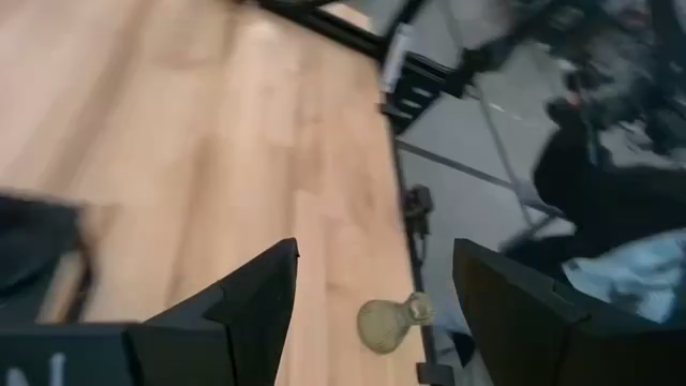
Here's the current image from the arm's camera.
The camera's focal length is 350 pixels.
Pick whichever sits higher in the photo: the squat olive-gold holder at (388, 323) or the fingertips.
the fingertips
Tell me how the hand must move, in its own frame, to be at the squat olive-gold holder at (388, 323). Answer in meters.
0.042 m to the right, 0.241 m down and 0.256 m forward
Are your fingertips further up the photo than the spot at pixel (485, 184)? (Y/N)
N
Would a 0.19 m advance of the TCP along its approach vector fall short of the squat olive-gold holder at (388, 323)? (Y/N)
Y
